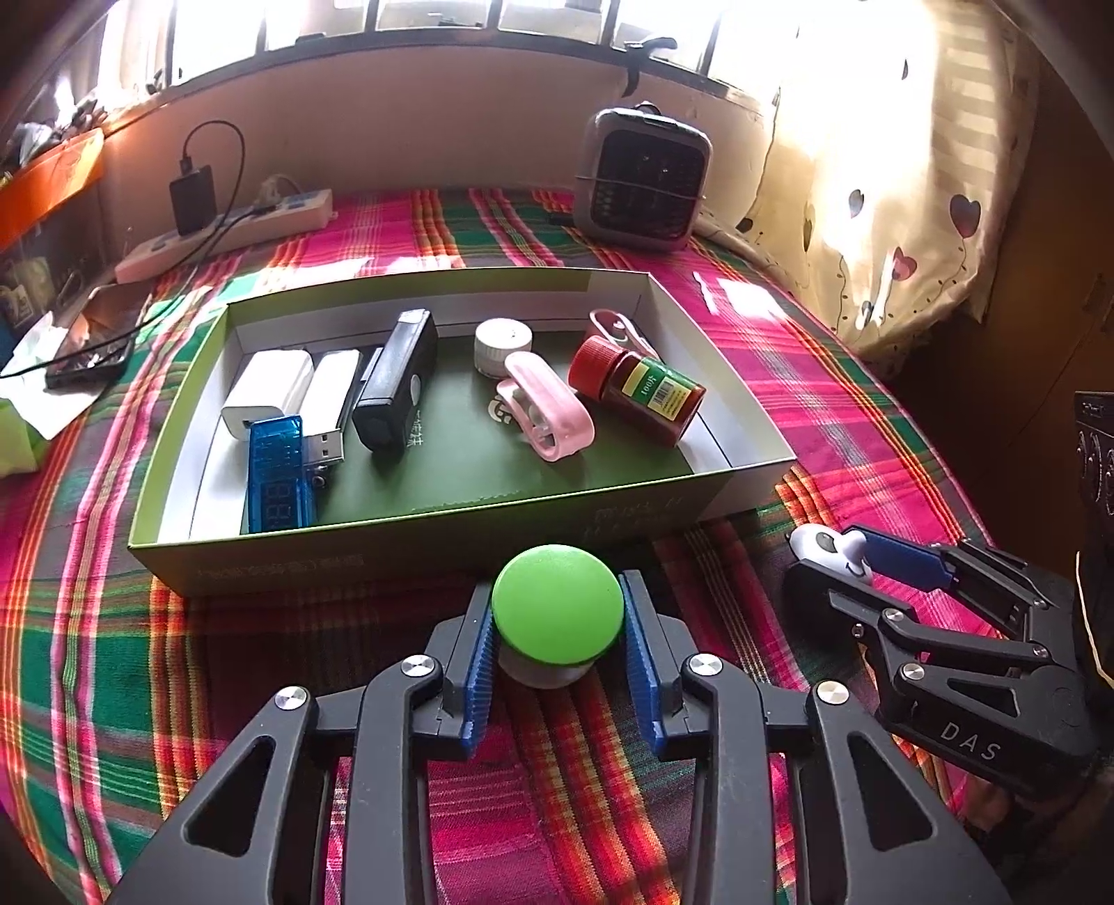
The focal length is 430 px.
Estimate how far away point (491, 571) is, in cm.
14.0
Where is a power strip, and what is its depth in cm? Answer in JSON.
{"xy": [236, 235], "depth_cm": 27.6}
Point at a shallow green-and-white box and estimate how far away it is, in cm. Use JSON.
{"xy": [432, 551], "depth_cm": 12.3}
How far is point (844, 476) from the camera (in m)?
0.206
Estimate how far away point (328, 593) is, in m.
0.124
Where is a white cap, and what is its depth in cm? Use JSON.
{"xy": [503, 345], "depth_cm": 18.8}
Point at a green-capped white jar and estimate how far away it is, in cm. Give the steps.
Location: (558, 613)
Endpoints: (494, 624), (624, 606)
Span in pixels = √((624 - 494)² + (624 - 606)²) = 131 px
Actual span ≈ 3.2 cm
Depth = focal length · actual span / span in pixels = 430 · 3.2 / 131 = 10.5 cm
